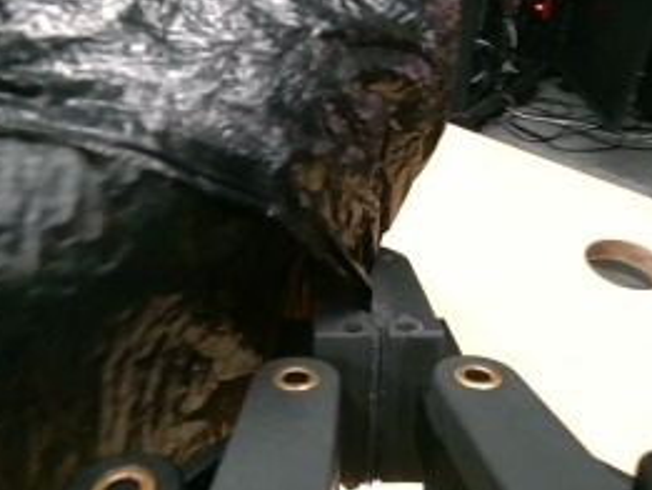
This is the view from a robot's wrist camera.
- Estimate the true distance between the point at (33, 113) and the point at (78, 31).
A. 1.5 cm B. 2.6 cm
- A
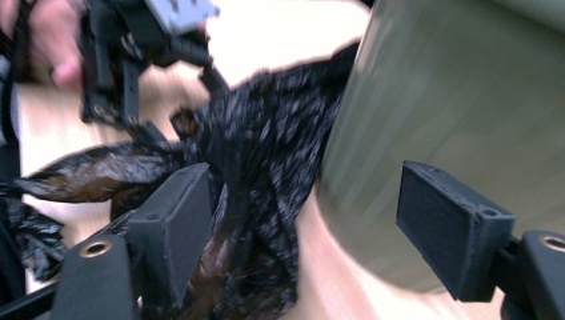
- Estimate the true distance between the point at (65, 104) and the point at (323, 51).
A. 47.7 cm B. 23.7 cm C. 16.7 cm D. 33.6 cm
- D
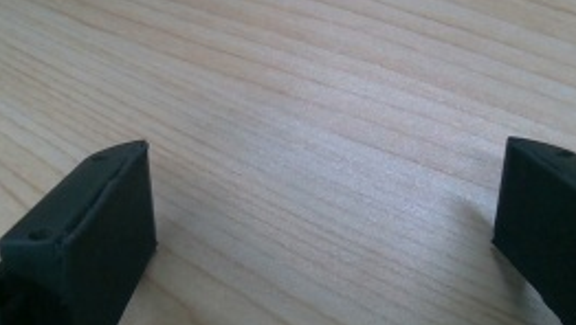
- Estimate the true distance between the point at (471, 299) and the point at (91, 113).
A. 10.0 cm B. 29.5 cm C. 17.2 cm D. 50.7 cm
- A
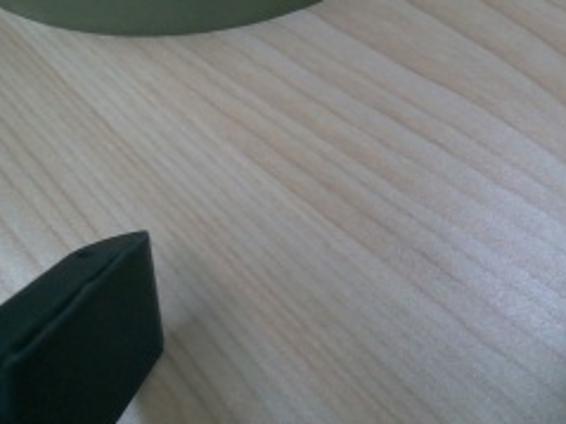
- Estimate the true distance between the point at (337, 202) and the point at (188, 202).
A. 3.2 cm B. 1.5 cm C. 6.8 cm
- A
